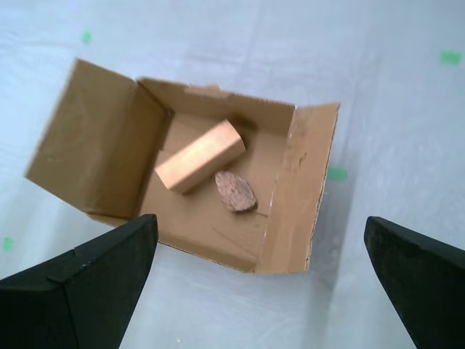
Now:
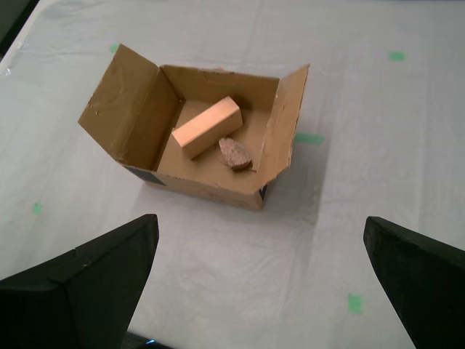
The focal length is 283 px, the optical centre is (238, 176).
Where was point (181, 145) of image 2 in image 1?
[167, 187]
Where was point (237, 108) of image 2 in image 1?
[237, 138]
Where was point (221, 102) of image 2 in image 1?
[217, 128]
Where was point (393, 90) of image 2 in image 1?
[442, 108]
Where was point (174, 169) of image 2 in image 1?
[162, 206]
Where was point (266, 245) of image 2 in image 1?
[273, 310]
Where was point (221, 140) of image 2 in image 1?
[218, 175]
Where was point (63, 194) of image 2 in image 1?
[35, 229]
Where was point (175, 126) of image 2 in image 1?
[162, 148]
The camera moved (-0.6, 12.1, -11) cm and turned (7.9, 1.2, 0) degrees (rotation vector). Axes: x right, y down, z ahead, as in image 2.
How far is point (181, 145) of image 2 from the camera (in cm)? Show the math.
Same point in image 1: (167, 187)
Lens distortion: small
Corrected for the turn = (167, 187) rotated by (-7.9, -1.2, 0) degrees = (160, 227)
Parallax in y = 227 − 145 = 82 px
Pixels from centre = 227 − 176 = 51 px
Depth = (focal length × move down − pixels from centre × move ahead) ÷ parallax = (283 × 12.1 − 51 × (-11)) ÷ 82 = (3424.3 − (-561)) ÷ 82 = 3985.3 ÷ 82 = 48.6 cm
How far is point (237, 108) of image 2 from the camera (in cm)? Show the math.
Same point in image 1: (237, 138)
Lens distortion: small
Corrected for the turn = (237, 138) rotated by (-7.9, -1.2, 0) degrees = (231, 177)
Parallax in y = 177 − 108 = 69 px
Pixels from centre = 177 − 176 = 1 px
Depth = (focal length × move down − pixels from centre × move ahead) ÷ parallax = (283 × 12.1 − 1 × (-11)) ÷ 69 = (3424.3 − (-11)) ÷ 69 = 3435.3 ÷ 69 = 49.8 cm
